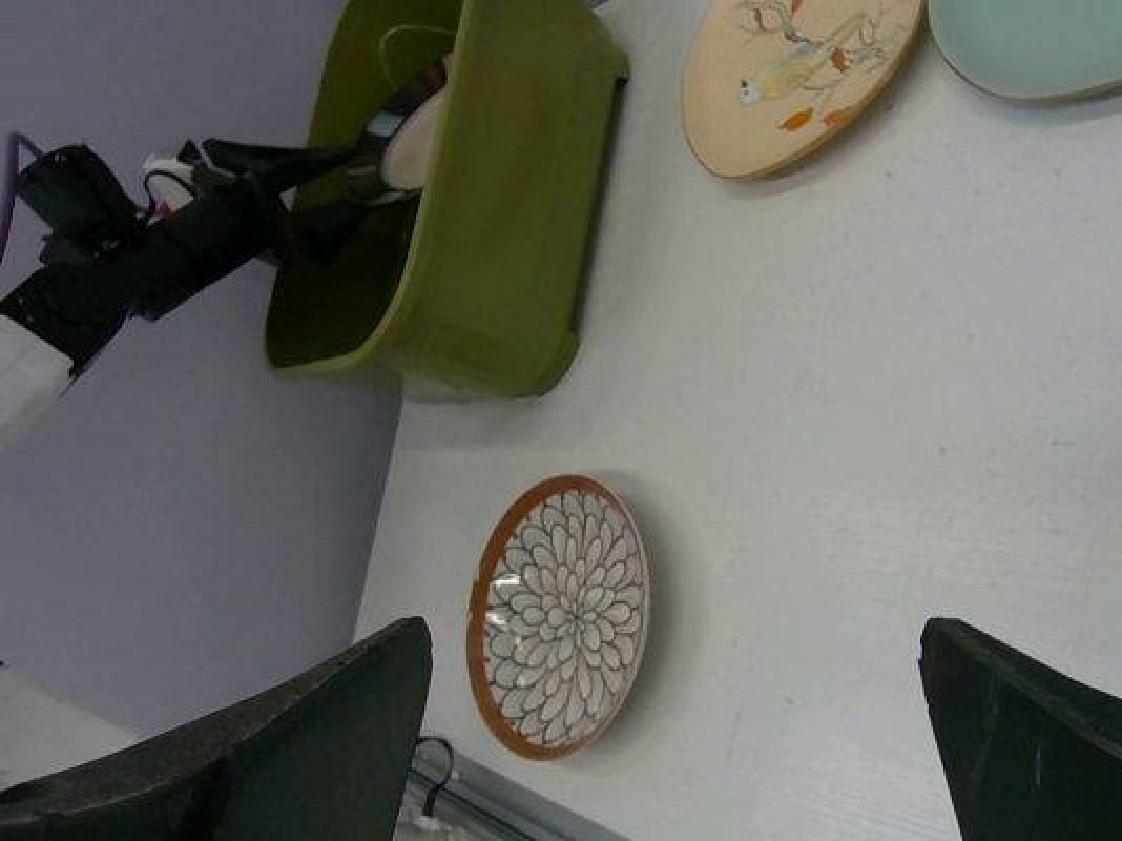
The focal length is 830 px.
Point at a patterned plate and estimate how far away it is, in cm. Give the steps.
Location: (557, 619)
Endpoints: (544, 760), (572, 476)
Apparent span = sqrt((572 - 544)**2 + (760 - 476)**2) = 285 px
Actual span ~ 19.9 cm
Distance from the camera = focal length * actual span / apparent span = 830 * 19.9 / 285 = 58.0 cm
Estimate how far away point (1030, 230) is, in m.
0.427
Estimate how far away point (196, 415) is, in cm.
77.9
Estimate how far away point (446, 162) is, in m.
0.555
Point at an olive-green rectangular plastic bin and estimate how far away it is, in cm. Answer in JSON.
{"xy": [446, 303], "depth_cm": 57.5}
